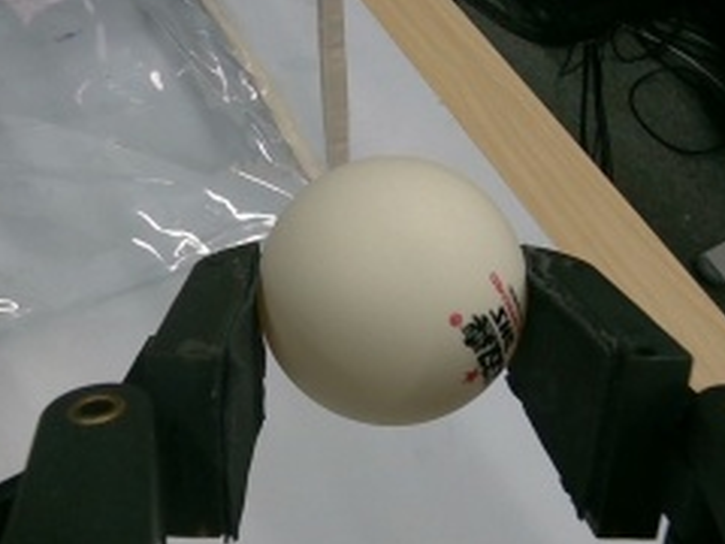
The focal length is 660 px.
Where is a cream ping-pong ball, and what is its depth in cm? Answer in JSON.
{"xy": [391, 264], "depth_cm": 7.7}
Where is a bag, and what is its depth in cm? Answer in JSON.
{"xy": [22, 101], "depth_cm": 33.9}
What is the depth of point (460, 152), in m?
0.39
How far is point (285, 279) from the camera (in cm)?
8.5
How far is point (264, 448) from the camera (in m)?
0.27
